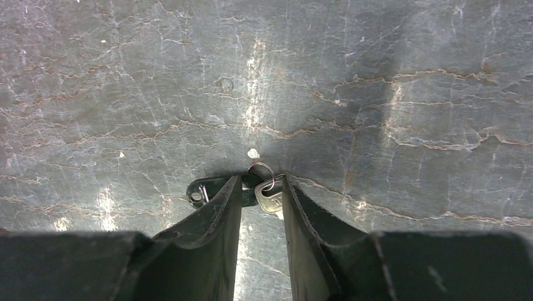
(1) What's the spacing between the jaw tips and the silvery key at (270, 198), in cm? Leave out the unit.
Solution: 1.4
